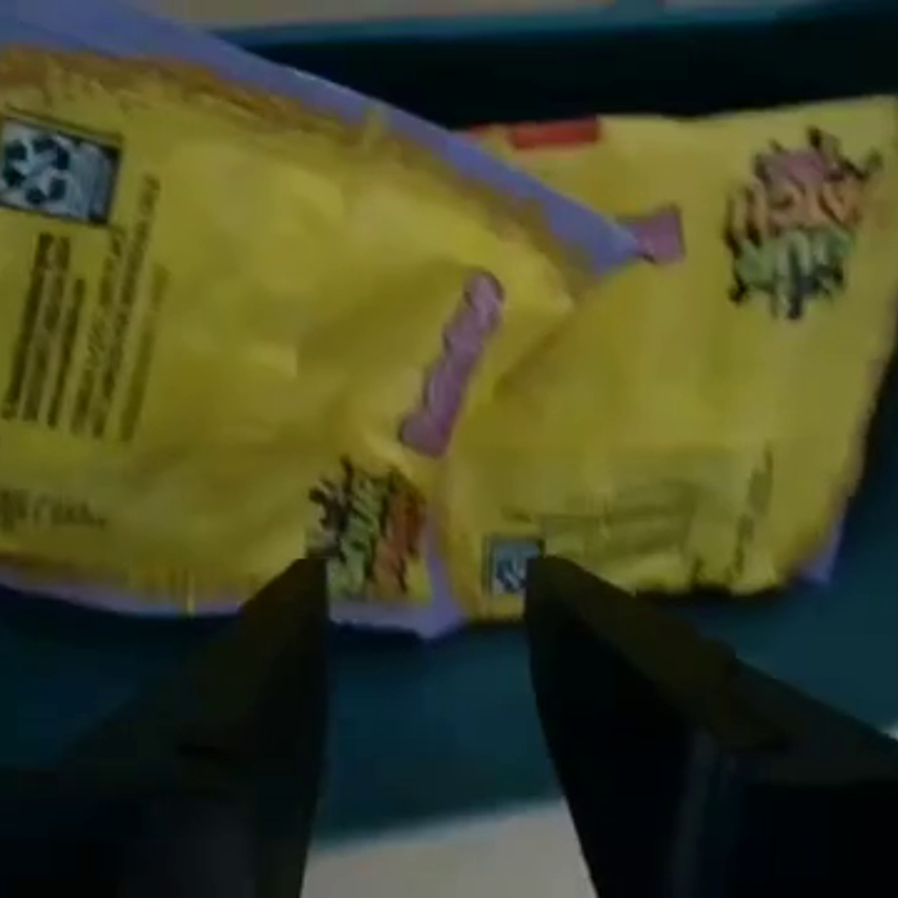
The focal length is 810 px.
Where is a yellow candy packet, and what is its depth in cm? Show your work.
Pixel: (654, 460)
Opposite edges: (683, 121), (717, 584)
Apparent span = sqrt((717 - 683)^2 + (584 - 121)^2) = 464 px
Physical span: about 7.0 cm
Depth = focal length * physical span / apparent span = 810 * 7.0 / 464 = 12.2 cm
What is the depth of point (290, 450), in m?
0.12
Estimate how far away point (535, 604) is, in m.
0.10
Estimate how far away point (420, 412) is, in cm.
11.5
